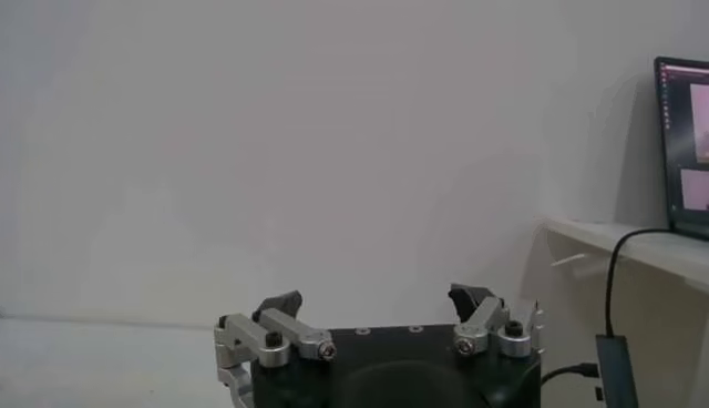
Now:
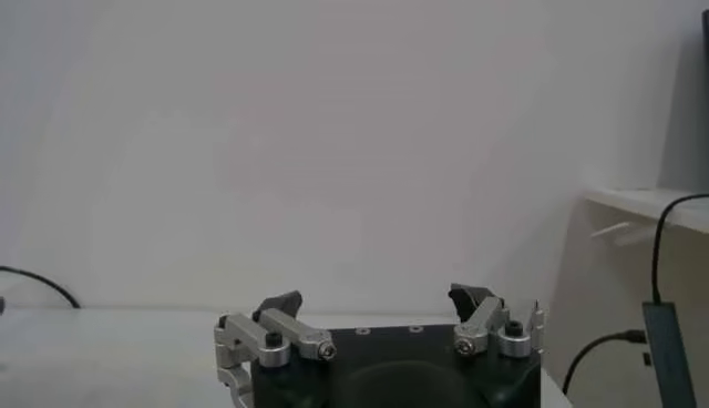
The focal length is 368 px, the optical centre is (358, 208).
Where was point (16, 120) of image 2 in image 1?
out of view
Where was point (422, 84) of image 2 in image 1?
[390, 102]
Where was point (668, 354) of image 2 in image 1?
[619, 389]
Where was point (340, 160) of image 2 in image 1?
[301, 172]
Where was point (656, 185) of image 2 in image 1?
[610, 219]
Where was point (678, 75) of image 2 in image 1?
[632, 115]
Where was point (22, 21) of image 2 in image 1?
out of view
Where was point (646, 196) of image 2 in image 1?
[600, 229]
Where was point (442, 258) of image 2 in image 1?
[401, 281]
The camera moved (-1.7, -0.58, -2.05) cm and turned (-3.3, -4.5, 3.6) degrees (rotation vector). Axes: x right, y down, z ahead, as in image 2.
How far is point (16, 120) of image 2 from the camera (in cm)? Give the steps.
Same point in image 1: out of view, so can't triangulate
Depth ≈ 54.1 cm
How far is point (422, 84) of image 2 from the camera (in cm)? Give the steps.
Same point in image 1: (390, 102)
Lens distortion: small
With the camera's turn undone = (390, 102) rotated by (3.3, 4.5, -3.6) degrees = (413, 75)
Shift in x = 413 − 422 = -9 px, too small to triangulate
Depth ≈ 53.3 cm
